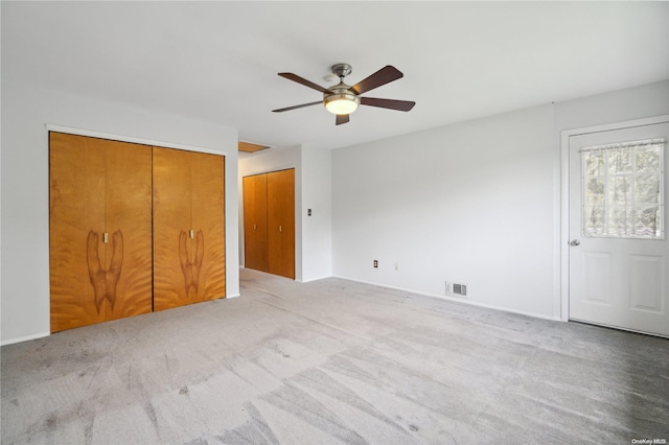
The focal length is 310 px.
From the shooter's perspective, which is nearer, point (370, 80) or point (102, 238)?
point (370, 80)

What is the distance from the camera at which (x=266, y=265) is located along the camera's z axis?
6395mm

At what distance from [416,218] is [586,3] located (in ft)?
10.2

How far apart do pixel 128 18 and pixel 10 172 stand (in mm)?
2154

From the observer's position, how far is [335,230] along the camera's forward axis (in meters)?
5.96

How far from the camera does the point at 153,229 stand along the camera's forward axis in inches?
152

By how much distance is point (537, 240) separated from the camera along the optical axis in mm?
3635

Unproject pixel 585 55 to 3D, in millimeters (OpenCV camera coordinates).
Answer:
(1990, -1320, 2475)

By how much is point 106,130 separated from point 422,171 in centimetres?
403

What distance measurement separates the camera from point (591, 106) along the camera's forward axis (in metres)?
3.31

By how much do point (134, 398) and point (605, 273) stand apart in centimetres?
438

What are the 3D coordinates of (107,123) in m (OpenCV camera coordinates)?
(-2.54, -1.11, 3.50)

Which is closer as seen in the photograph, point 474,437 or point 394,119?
point 474,437

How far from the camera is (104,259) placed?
11.4 feet

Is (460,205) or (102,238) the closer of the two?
(102,238)

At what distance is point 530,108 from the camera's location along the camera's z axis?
12.0 ft

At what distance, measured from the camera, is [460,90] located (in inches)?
124

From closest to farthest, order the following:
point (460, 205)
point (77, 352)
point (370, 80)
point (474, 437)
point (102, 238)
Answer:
point (474, 437)
point (370, 80)
point (77, 352)
point (102, 238)
point (460, 205)

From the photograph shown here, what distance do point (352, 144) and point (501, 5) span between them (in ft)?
12.2

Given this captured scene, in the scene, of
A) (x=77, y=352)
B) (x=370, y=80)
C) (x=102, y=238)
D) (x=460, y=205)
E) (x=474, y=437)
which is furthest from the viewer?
(x=460, y=205)

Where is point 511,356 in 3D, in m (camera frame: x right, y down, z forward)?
(1.50, 1.14, 2.65)

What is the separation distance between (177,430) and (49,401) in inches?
40.0

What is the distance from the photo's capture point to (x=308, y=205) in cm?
564
